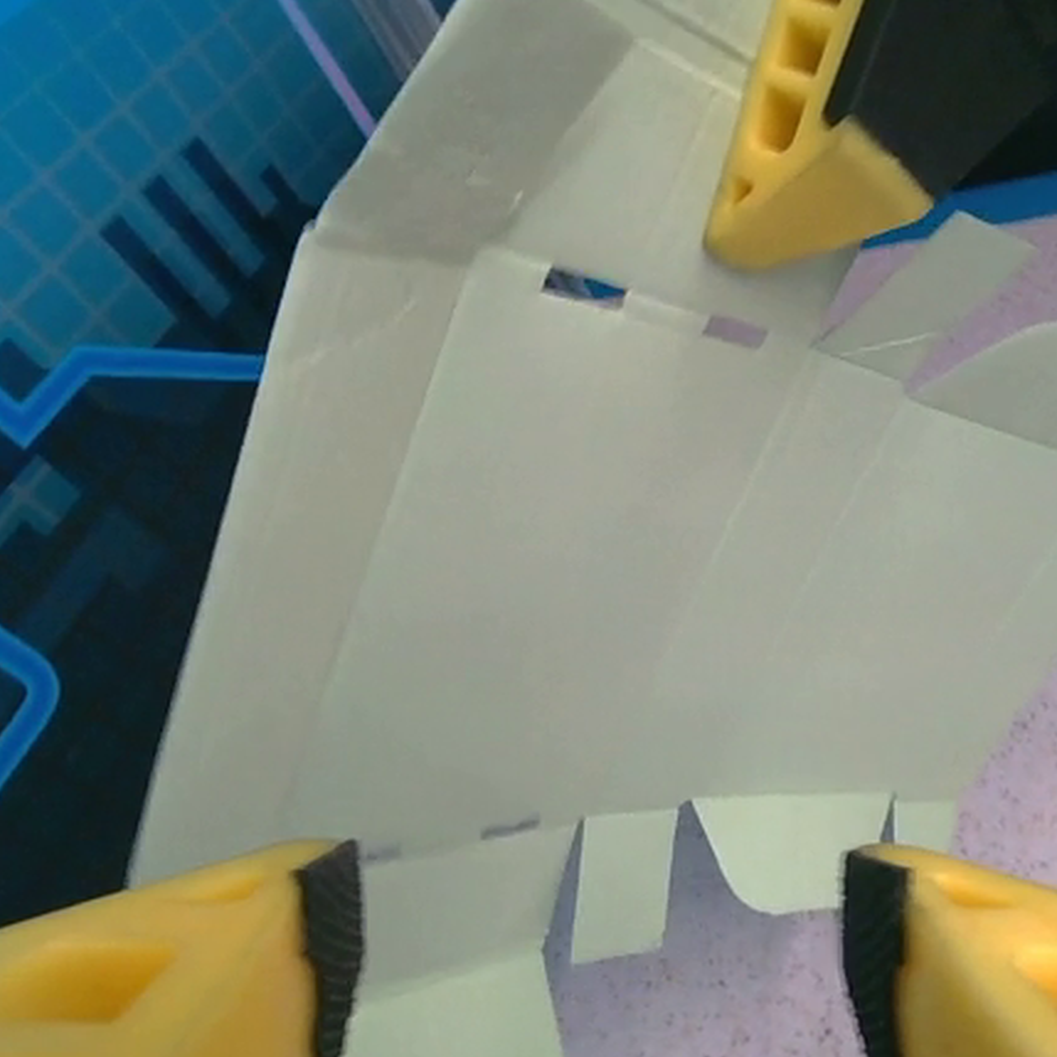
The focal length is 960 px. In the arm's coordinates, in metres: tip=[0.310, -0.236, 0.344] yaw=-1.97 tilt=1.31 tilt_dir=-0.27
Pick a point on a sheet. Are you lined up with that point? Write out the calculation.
Sheet: at (634, 570)
Spot straight below the gripper: below the picture
Offset right in the picture ≈ -0.025 m
Offset up in the picture ≈ 0.115 m
Picture right, in the arm's axes = (cos(yaw), sin(yaw)) = (cos(-1.97), sin(-1.97)) = (-0.389, -0.921)
Picture up, in the arm's axes = (-sin(yaw), cos(yaw)) = (0.921, -0.389)
Move = offset right × picture right + offset up × picture up = -0.025 × (-0.389, -0.921) + 0.115 × (0.921, -0.389) = (0.116, -0.022) m
New position = tip + move = (0.310, -0.236) + (0.116, -0.022) = (0.426, -0.258) m
Distance to move = √(0.116² + (-0.022)²) = 0.118 m
Lined up (within 0.02 m)? 0.118 ≥ 0.02, so no
